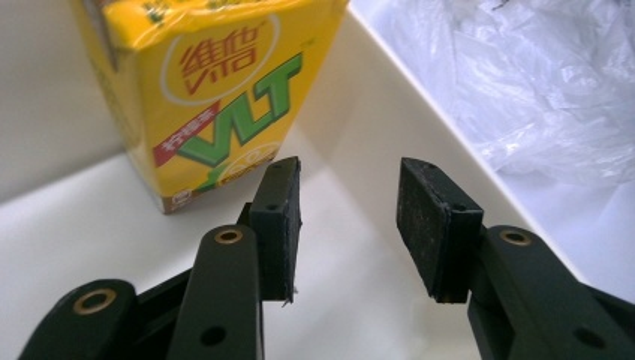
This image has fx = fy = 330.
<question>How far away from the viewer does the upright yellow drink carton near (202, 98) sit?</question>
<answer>9.3 cm.</answer>
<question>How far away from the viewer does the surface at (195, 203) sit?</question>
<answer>16.1 cm.</answer>
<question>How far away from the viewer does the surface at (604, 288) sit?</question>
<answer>23.0 cm.</answer>
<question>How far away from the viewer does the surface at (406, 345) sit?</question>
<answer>16.8 cm.</answer>
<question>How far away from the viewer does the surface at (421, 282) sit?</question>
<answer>17.9 cm.</answer>
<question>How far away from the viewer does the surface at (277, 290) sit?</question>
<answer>8.1 cm.</answer>
